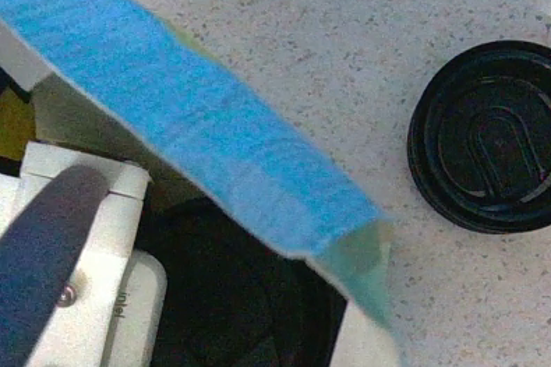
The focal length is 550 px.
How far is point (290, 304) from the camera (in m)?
0.182
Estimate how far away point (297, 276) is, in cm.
18.2
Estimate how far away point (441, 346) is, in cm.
29.7
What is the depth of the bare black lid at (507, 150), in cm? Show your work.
Actual size ≈ 9.0 cm
Edges: (507, 41), (507, 233)
Size in the image = 233 - 41 = 192 px
Depth = focal length * actual size / size in the image = 550 * 9.0 / 192 = 25.8 cm
